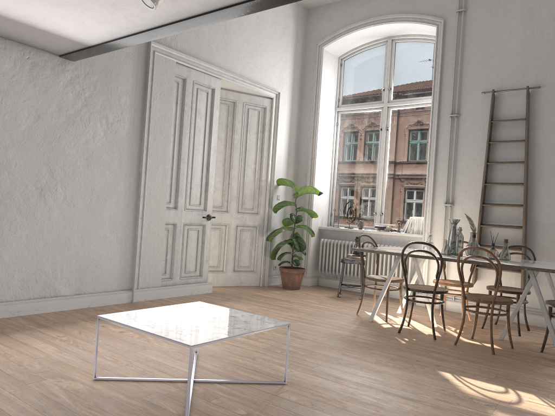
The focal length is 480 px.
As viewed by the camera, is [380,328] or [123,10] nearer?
[123,10]

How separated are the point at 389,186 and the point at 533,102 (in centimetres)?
228

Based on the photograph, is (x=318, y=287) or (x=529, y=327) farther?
(x=318, y=287)

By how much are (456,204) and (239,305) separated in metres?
3.04

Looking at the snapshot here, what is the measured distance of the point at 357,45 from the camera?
7.65 meters

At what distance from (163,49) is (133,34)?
67.5 inches

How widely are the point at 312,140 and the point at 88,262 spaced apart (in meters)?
3.98

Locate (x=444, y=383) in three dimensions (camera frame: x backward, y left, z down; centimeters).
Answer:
(-330, -114, 118)

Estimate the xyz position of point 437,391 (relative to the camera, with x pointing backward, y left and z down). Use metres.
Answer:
(-3.14, -1.05, 1.17)

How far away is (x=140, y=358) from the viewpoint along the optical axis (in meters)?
3.40

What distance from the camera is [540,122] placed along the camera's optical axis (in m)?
5.63

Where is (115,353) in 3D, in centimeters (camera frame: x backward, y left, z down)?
(-347, 117, 103)

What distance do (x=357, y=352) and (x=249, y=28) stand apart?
186 inches

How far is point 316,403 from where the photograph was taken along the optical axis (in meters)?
2.80

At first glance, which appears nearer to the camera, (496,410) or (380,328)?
(496,410)

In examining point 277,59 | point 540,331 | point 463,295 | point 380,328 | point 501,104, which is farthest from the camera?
point 277,59

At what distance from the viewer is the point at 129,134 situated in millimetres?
5254

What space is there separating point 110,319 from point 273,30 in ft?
18.0

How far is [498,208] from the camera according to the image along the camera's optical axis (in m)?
5.86

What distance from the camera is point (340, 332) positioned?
4.60 m

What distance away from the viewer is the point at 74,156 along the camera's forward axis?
188 inches

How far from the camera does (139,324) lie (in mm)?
2793

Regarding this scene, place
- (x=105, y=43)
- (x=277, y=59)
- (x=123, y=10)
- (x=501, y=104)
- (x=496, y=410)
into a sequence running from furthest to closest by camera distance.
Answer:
(x=277, y=59) > (x=501, y=104) > (x=105, y=43) > (x=123, y=10) > (x=496, y=410)
